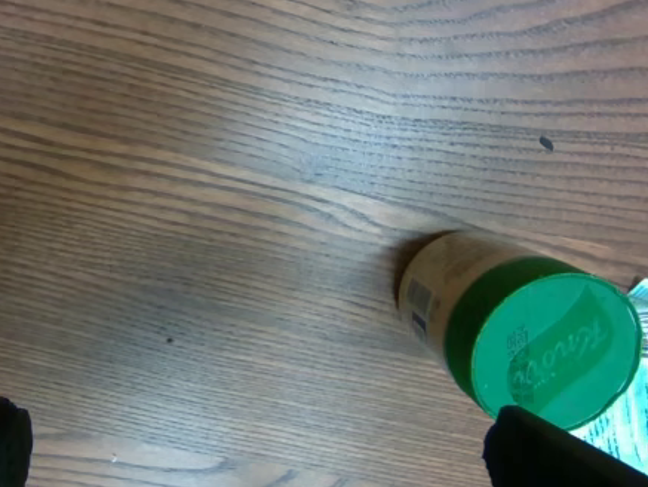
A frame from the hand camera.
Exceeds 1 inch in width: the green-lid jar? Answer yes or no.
yes
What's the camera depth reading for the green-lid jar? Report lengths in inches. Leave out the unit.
6.9
